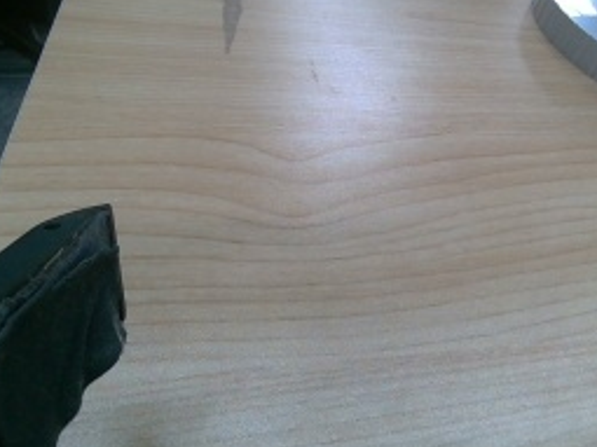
Tell me the distance between the point at (584, 76) and the point at (406, 443). (Unit: inches) The point at (584, 76) and the point at (406, 443) sit about 7.9in from each other.
Tell me the distance between the wooden table near (324, 204) and the point at (172, 66). (Unit: inches) The wooden table near (324, 204) and the point at (172, 66) sit about 3.5in from each other.
Tell me the distance between the point at (431, 345) and the point at (151, 97). (Unit: inches) The point at (431, 345) and the point at (151, 97) sit about 5.1in from each other.
Tell me the distance between the point at (174, 50) and the point at (221, 122). (Unit: inches) The point at (174, 50) and the point at (221, 122) sit about 2.0in from each other.
How far away does the point at (151, 97) sit from the point where this was shot? (Unit: inches) The estimated depth of the point at (151, 97) from the camera is 7.4in.
Which one is deeper in the image, the point at (431, 345) or the wooden table near (324, 204)? Between the wooden table near (324, 204) and the point at (431, 345), the one lying at greater depth is the wooden table near (324, 204).
